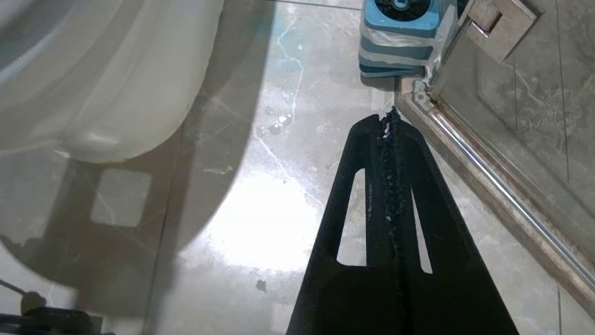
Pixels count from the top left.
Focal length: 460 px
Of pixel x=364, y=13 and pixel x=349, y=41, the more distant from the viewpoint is pixel x=349, y=41.
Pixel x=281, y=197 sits 69 cm from the camera.
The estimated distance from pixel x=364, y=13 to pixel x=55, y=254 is 55 cm.
